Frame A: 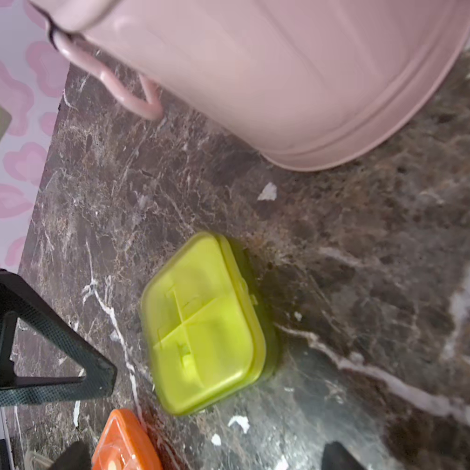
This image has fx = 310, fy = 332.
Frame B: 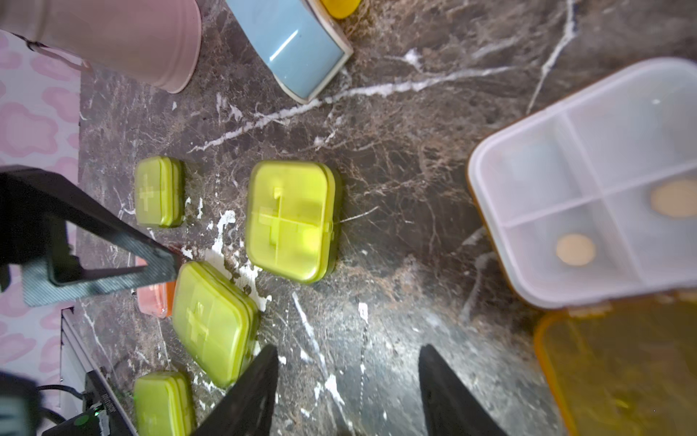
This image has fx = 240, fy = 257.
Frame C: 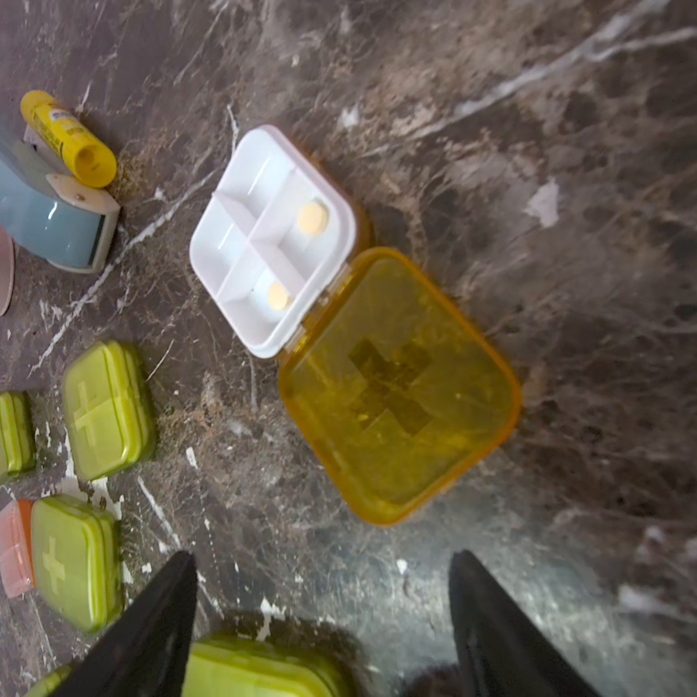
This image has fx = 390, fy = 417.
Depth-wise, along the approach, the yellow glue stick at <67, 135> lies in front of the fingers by 19.9 centimeters.
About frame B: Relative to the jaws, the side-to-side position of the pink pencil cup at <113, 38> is 19.3 centimeters left.
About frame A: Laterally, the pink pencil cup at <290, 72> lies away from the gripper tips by 2.3 centimeters right.
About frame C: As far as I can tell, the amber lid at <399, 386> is 13.7 centimeters from the camera.
